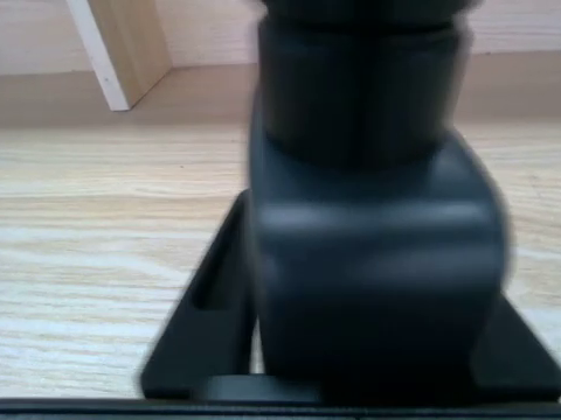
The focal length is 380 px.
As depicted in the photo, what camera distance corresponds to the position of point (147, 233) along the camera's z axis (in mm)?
217

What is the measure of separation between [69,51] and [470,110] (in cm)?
39.7

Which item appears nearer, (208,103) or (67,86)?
(208,103)

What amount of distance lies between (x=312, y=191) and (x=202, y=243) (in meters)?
0.154

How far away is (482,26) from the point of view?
1.043 feet

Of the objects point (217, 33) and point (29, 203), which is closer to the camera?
point (29, 203)

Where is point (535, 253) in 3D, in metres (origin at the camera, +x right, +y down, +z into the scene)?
(0.118, 0.020, 0.171)

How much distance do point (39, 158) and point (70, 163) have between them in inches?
1.30

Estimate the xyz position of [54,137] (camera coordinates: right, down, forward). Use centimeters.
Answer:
(-18.3, -5.9, 32.3)

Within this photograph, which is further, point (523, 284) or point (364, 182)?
point (523, 284)

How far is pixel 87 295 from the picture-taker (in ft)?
0.622

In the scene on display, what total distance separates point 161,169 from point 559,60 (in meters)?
0.333

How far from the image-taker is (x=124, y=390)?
15.0cm

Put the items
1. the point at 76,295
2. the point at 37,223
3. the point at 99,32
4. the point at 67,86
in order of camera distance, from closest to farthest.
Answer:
the point at 76,295, the point at 37,223, the point at 99,32, the point at 67,86

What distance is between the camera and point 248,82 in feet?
1.141

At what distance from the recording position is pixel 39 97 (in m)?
0.391

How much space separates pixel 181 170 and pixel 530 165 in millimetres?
215

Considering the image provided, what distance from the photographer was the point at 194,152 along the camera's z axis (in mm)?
274

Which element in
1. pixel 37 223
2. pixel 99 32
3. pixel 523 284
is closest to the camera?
pixel 523 284

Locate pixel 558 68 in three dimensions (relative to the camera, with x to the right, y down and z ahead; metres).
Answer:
(0.227, -0.116, 0.300)

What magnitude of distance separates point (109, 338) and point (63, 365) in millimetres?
19

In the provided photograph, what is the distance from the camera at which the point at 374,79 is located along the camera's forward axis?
5.3cm

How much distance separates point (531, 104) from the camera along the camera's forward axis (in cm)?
26.6
